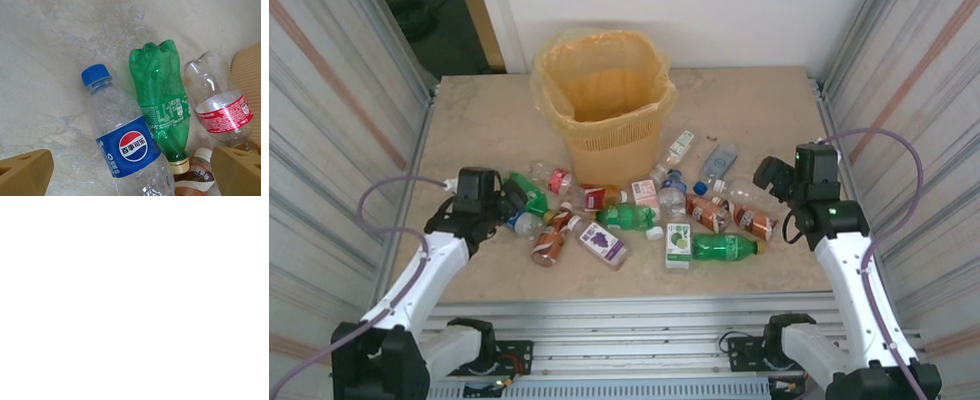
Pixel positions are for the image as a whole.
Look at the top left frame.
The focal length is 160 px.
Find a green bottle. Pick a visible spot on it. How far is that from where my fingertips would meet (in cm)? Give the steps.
Where the fingertips would meet: at (130, 155), depth ≈ 9.4 cm
Green bottle: at (161, 102), depth ≈ 17.5 cm
Ahead = object depth - fingertip depth = 17.5 - 9.4 = 8.1 cm
Right of the fingertips ≈ 3.5 cm
Down from the fingertips ≈ -2.8 cm
Distance = sqrt(ahead^2 + right^2 + down^2) = sqrt(8.1^2 + 3.5^2 + (-2.8)^2) = 9.3 cm
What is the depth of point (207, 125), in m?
0.214
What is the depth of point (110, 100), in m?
0.160
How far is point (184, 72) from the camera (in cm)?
21.0
